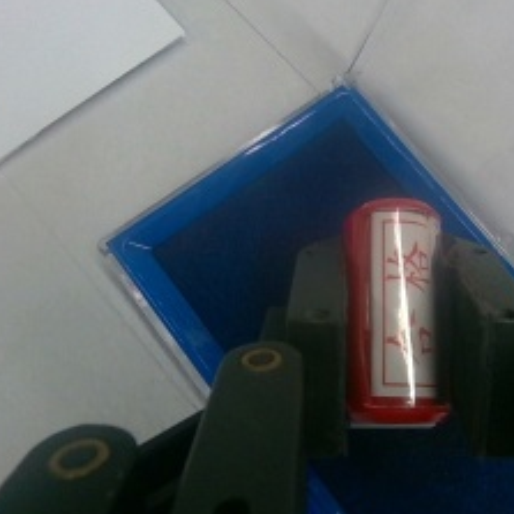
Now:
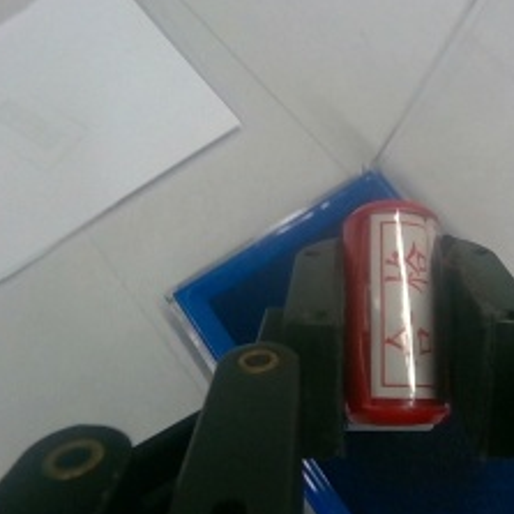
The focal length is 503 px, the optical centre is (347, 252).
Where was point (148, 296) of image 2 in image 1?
[82, 245]
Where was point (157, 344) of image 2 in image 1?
[97, 302]
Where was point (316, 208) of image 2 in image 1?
[280, 132]
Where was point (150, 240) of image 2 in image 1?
[82, 179]
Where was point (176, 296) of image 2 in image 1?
[111, 246]
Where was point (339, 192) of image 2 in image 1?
[306, 111]
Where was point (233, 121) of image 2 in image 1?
[176, 29]
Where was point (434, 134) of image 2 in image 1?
[419, 41]
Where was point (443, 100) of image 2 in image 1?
out of view
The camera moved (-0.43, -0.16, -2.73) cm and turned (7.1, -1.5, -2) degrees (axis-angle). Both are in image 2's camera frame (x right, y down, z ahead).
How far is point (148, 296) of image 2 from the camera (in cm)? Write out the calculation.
Same point in image 1: (82, 245)
Lens distortion: small
Without the rotation = (82, 245) rotated by (-7.1, 1.5, 2) degrees = (97, 298)
Parallax in x = 97 - 148 = -51 px
Pixels from centre = 97 - 347 = -250 px
Depth = (focal length * move right - pixels from centre * move ahead) / parallax = (503 * (-0.43) - (-250) * (-2.73)) / (-51) = (-216.29 - 682.5) / (-51) = -898.79 / (-51) = 17.6 cm
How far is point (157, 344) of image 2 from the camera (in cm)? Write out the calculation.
Same point in image 1: (97, 302)
Lens distortion: small
Without the rotation = (97, 302) rotated by (-7.1, 1.5, 2) degrees = (106, 356)
Parallax in x = 106 - 157 = -51 px
Pixels from centre = 106 - 347 = -241 px
Depth = (focal length * move right - pixels from centre * move ahead) / parallax = (503 * (-0.43) - (-241) * (-2.73)) / (-51) = (-216.29 - 657.93) / (-51) = -874.22 / (-51) = 17.1 cm
